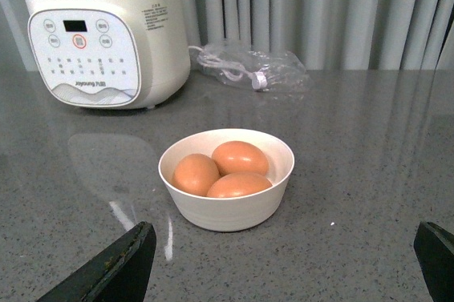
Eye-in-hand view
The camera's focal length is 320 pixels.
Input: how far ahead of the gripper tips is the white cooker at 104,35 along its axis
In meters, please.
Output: Estimated 0.356 meters.
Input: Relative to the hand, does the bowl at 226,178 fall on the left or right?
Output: Left.
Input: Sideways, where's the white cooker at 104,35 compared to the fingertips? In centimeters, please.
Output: Roughly 20.1 centimeters to the left for the white cooker at 104,35.
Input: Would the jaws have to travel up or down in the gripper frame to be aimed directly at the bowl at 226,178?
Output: In the tool frame, pointing straight at the bowl at 226,178 requires the gripper to move down.
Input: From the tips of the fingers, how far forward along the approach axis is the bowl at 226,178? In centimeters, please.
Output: Looks like 14.2 centimeters.
